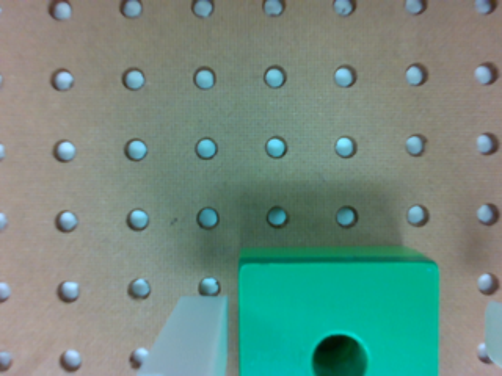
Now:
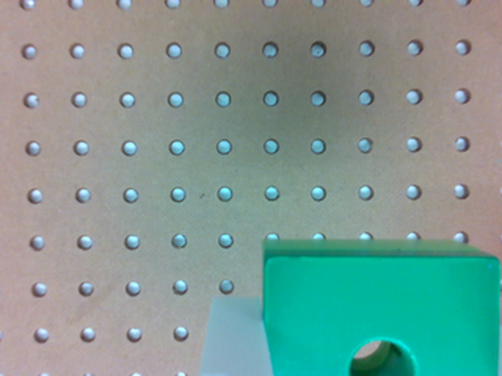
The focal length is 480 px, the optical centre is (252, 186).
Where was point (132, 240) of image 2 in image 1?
[69, 288]
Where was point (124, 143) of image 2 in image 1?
[57, 143]
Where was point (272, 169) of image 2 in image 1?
[277, 182]
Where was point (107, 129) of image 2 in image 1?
[31, 122]
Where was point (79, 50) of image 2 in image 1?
out of view
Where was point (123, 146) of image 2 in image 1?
[55, 148]
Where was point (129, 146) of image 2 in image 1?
[64, 148]
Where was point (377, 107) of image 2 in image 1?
[433, 88]
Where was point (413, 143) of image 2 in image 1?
[486, 142]
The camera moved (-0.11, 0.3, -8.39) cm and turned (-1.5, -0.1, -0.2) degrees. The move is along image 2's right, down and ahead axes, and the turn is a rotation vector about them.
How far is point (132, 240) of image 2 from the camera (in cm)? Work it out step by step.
In image 1: (69, 288)
Lens distortion: small
With the camera's turn undone = (69, 288) rotated by (1.5, 0.1, 0.2) degrees = (71, 274)
Parallax in x = 71 - 132 = -61 px
Pixels from centre = 71 - 252 = -181 px
Depth = (focal length × move right - pixels from centre × move ahead) / parallax = (480 × (-0.11) - (-181) × (-8.39)) / (-61) = (-52.8 - 1518.59) / (-61) = -1571.39 / (-61) = 25.8 cm
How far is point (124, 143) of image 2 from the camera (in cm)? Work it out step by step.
In image 1: (57, 143)
Lens distortion: small
With the camera's turn undone = (57, 143) rotated by (1.5, 0.1, 0.2) degrees = (58, 130)
Parallax in x = 58 - 124 = -66 px
Pixels from centre = 58 - 252 = -194 px
Depth = (focal length × move right - pixels from centre × move ahead) / parallax = (480 × (-0.11) - (-194) × (-8.39)) / (-66) = (-52.8 - 1627.66) / (-66) = -1680.46 / (-66) = 25.5 cm
